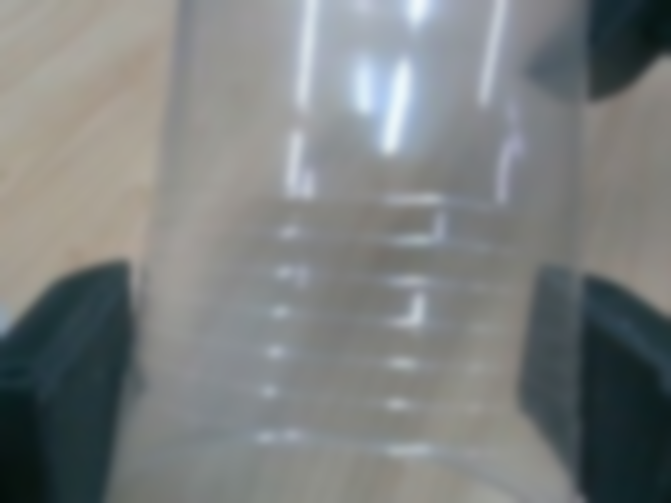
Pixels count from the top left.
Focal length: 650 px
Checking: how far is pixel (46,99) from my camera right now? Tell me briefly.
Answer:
Roughly 0.322 m from the viewpoint.
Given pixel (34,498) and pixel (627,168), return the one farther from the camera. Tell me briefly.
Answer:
The more distant is pixel (627,168).
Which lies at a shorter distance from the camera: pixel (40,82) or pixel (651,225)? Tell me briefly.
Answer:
pixel (651,225)
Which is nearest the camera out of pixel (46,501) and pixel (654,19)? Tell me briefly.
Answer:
Closer: pixel (46,501)
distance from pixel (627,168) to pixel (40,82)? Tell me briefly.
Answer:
0.288 m
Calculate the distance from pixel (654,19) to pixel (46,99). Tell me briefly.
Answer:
About 0.287 m apart.
